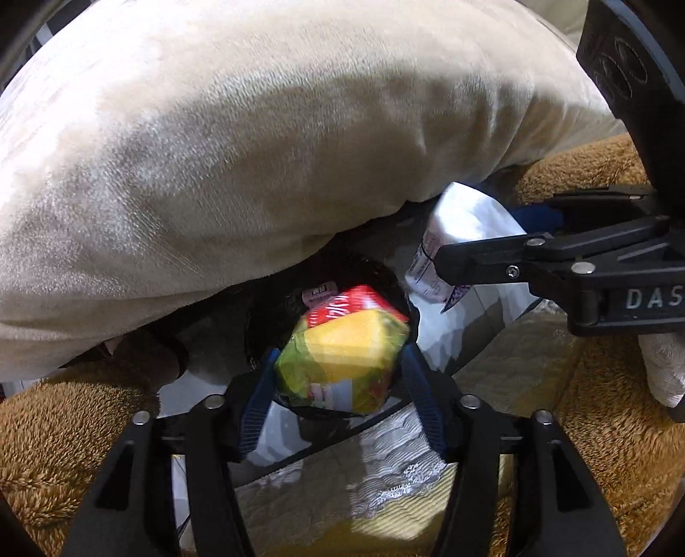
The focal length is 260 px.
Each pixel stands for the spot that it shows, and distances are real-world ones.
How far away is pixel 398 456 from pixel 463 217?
11.28 inches

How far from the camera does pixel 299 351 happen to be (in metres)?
0.101

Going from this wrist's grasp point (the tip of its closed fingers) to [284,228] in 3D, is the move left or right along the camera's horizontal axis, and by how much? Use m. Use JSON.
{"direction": "left", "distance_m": 0.033}

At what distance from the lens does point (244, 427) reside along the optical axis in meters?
0.067

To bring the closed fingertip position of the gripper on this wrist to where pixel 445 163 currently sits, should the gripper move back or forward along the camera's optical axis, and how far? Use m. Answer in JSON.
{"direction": "forward", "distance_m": 0.034}

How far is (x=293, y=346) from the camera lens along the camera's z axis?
0.104 metres

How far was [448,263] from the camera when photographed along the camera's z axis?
0.107 meters

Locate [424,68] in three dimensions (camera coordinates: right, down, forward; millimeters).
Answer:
(36, -98, 85)

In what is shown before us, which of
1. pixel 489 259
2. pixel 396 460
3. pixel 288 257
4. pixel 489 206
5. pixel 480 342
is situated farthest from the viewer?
pixel 480 342

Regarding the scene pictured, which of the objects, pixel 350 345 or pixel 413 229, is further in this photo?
pixel 413 229

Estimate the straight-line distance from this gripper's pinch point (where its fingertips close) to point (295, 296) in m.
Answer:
0.343

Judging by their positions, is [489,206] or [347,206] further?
[347,206]

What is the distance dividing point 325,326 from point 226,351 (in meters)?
0.419

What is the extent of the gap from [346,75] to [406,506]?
0.305 meters

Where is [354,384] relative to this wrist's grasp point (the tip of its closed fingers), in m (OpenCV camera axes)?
(0.004, 0.004, -0.031)

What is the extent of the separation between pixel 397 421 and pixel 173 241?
378 millimetres

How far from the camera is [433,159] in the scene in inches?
5.95

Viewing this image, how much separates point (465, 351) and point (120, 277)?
609mm

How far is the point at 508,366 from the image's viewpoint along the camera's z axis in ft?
1.071

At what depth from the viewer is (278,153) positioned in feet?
0.299

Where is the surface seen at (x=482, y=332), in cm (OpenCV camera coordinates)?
(32.6, 10.9, 55.8)

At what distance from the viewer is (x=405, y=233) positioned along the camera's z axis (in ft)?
1.836

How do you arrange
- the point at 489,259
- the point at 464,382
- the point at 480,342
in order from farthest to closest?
the point at 480,342 > the point at 464,382 > the point at 489,259

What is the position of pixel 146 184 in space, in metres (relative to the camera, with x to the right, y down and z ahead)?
(-0.068, -0.035, 0.067)

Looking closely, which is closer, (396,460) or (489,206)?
(489,206)

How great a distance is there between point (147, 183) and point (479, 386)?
1.345ft

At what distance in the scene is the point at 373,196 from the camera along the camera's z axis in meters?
0.164
